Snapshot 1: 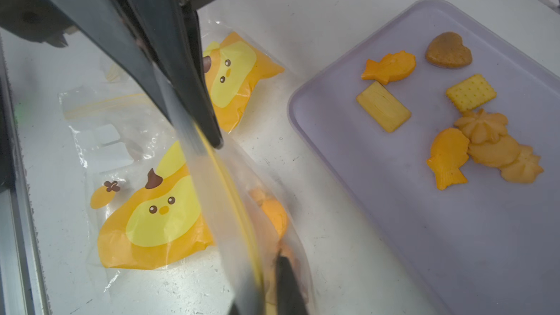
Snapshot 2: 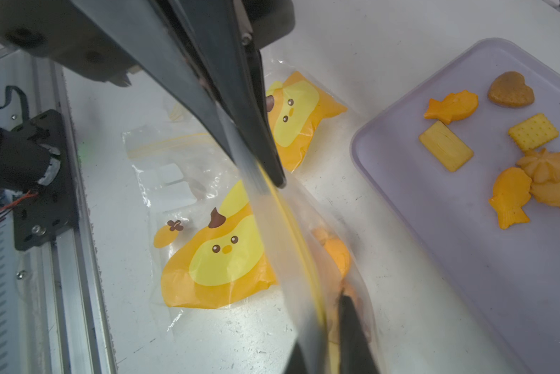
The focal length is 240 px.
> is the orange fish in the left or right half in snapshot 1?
Right.
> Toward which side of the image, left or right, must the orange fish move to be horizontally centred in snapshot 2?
Left.
